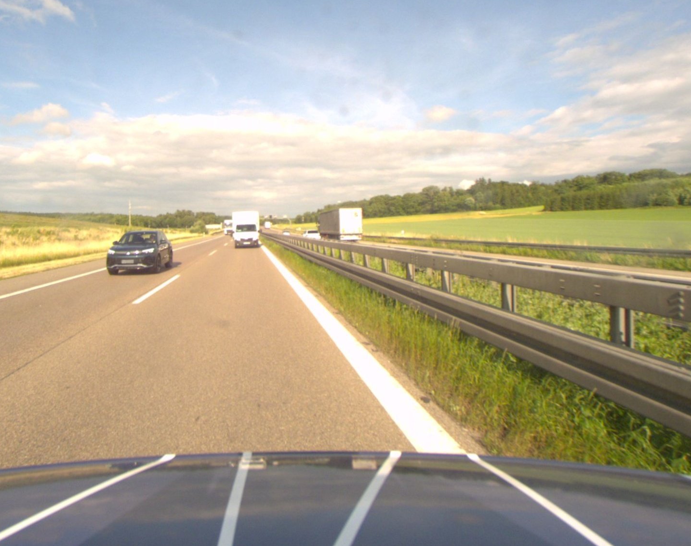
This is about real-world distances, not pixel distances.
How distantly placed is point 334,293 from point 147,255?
8.38 m

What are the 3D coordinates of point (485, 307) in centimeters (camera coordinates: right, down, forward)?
(158, 39, 586)

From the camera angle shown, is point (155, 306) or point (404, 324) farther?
point (155, 306)

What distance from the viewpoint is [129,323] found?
24.4ft

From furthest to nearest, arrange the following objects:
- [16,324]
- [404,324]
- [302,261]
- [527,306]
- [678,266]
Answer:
[678,266]
[302,261]
[16,324]
[404,324]
[527,306]

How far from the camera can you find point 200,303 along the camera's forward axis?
9.63 m

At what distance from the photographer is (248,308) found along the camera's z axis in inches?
355

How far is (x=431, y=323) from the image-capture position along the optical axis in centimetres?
547

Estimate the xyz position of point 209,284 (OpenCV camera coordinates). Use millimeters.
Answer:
(-4227, 367, 12946)

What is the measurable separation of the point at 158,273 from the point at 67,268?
796 centimetres

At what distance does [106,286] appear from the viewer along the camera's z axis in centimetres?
1236

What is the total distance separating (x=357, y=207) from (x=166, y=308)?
4066cm

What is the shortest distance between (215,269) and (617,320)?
16140 mm

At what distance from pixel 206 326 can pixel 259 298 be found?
9.97 feet

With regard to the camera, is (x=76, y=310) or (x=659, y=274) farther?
(x=659, y=274)

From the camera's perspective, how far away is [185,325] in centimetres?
737

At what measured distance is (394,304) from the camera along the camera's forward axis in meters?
6.83

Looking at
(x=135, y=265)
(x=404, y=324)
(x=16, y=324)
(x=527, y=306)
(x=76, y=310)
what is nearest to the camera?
(x=527, y=306)

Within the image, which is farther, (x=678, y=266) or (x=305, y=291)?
(x=678, y=266)

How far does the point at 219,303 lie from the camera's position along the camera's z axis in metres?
9.60

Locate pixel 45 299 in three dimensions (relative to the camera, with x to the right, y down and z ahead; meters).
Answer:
(-7.68, 0.75, 9.94)

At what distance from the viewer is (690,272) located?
1880 centimetres

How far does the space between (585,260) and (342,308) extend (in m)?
18.4
